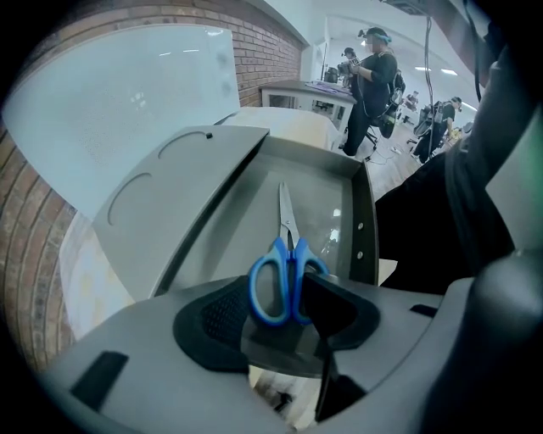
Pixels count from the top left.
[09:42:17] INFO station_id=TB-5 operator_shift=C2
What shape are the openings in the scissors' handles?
Rounded, elongated loops.
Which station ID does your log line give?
The log line gives the station ID as TB-5.
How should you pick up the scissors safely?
I should grip them by the handles, keep the blades closed and point the tips away from people.
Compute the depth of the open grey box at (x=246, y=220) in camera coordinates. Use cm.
The open grey box at (x=246, y=220) sits about 14.1 centimeters away.
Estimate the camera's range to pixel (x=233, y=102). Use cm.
That's 30.4 centimeters.
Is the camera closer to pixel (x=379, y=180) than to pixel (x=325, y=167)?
nope
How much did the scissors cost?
I can't tell the price of the scissors from the photo.
